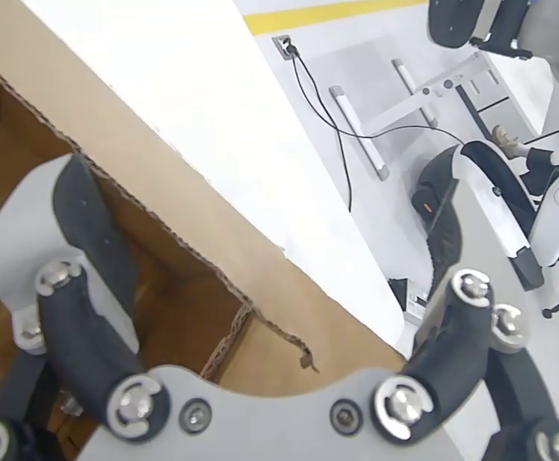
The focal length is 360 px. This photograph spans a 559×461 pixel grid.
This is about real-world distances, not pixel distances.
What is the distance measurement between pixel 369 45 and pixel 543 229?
1.277m

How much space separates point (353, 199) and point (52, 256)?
148.8 cm

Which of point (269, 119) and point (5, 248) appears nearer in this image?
point (5, 248)

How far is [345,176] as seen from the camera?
1.514 m

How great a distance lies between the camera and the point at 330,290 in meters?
0.502

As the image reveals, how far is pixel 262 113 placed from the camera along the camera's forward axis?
490mm

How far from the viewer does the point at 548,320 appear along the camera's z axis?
7.844 ft

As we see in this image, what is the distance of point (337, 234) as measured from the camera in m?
0.531

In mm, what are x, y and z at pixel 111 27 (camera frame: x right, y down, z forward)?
(-193, -230, 366)

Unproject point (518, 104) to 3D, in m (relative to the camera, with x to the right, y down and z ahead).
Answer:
(0.760, -0.394, 1.078)

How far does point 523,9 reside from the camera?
0.646ft

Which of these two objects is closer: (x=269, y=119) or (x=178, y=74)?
(x=178, y=74)

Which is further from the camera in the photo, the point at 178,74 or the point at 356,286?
the point at 356,286

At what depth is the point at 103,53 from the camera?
1.173ft

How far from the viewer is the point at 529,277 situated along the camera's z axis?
1596 millimetres

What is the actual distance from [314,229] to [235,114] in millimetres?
192

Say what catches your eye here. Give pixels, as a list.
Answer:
- box (136, 131)

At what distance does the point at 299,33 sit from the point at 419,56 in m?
1.141
